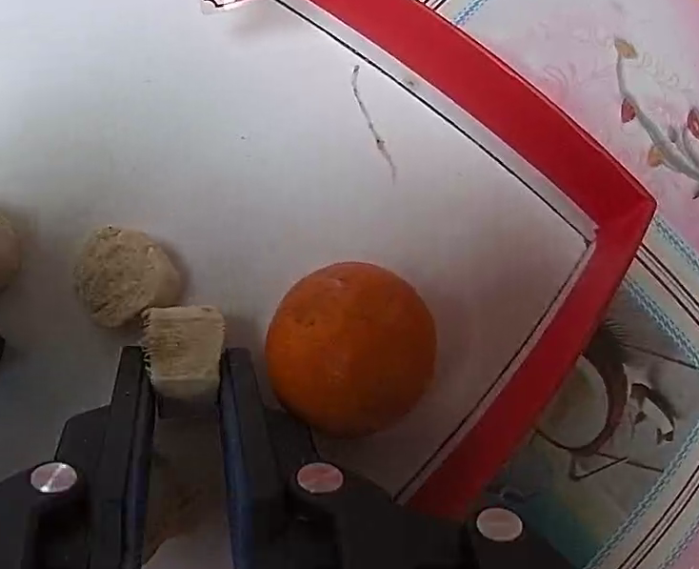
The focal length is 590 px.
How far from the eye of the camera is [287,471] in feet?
0.292

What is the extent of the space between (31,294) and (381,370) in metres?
0.089

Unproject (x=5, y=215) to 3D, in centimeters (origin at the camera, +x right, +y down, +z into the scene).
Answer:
(-8.9, -1.7, 13.4)

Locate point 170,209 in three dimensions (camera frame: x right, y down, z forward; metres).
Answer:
(-0.043, -0.018, 0.136)

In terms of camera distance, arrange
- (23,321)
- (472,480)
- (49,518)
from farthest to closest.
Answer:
1. (23,321)
2. (472,480)
3. (49,518)

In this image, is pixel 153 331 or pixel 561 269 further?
pixel 561 269

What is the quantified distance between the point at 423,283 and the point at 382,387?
0.124 ft

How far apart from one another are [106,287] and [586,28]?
0.157 m

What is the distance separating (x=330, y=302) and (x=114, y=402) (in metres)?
0.042

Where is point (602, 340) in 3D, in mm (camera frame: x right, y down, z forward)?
(66, 15, 141)

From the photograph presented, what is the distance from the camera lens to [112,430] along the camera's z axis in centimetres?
8.9

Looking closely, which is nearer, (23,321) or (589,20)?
(23,321)

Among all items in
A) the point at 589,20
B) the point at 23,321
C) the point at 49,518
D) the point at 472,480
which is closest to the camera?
the point at 49,518

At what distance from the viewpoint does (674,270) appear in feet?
0.476

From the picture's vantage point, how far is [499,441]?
0.360ft

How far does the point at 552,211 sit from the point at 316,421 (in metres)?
0.077

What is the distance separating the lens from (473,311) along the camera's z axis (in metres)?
0.134

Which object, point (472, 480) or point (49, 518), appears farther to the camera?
point (472, 480)

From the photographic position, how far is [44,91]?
14.3 centimetres

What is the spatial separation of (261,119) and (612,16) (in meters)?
0.120

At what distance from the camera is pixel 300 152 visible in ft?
0.461

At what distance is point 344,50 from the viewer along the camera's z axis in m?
0.147

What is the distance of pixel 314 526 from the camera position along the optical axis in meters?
0.080
